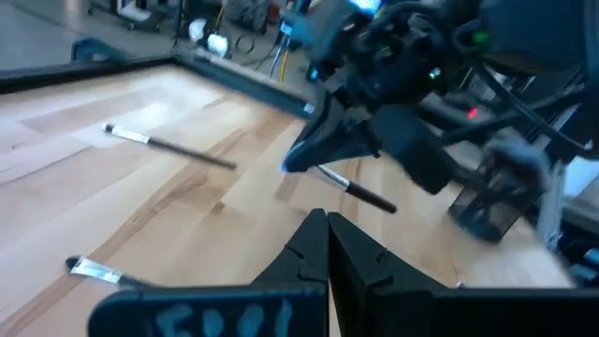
(1) Which is further into the scene, point 78,154 or point 514,52?
Solution: point 78,154
(2) In three-dimensional space, how far apart are point 123,225 and the table at 271,225? Use centimeters.
Solution: roughly 12.8 centimeters
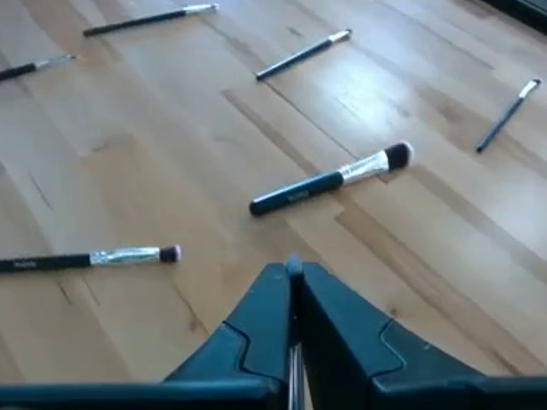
(3) Which is further into the scene, point 186,244 or point 212,43?
Solution: point 212,43
(4) In three-dimensional space, how far apart are point 449,109 and point 212,43? Use centimeters.
Solution: roughly 23.1 centimeters
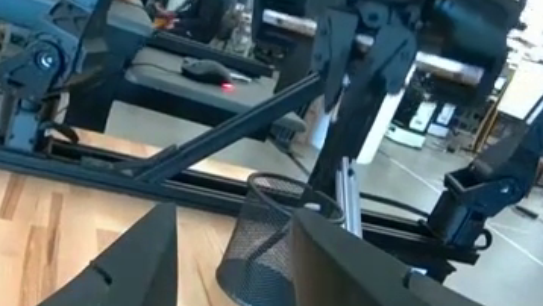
(5) Which is further into the scene, point 73,117 or point 416,24?
Solution: point 73,117
(6) In three-dimensional space, how far apart are point 222,53 and point 73,117? Use centimeters.
Solution: roughly 46.3 centimeters
